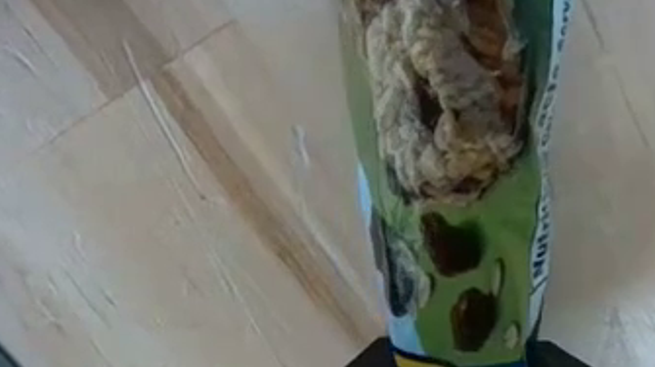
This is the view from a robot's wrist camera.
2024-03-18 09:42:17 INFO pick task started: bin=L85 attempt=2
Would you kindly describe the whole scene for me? A mostly green snack wrapper, printed with a picture of a grainy bar and some dark brown pieces, is seen against a pale wooden surface. The wood has a darker brown streak running diagonally and some scratches. Dark tips, likely the gripper's, are visible beside the wrapper at the bottom edge.
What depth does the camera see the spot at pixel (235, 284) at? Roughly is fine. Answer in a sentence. The camera is separated from the spot at pixel (235, 284) by 4 in.
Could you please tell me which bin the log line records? Bin L85
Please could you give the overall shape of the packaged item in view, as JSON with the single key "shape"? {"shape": "elongated rectangle"}
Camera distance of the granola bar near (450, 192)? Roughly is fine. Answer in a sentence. The granola bar near (450, 192) has a depth from the camera of 3 in.
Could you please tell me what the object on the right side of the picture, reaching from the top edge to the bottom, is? It looks like a wrapped snack bar, probably a granola bar.
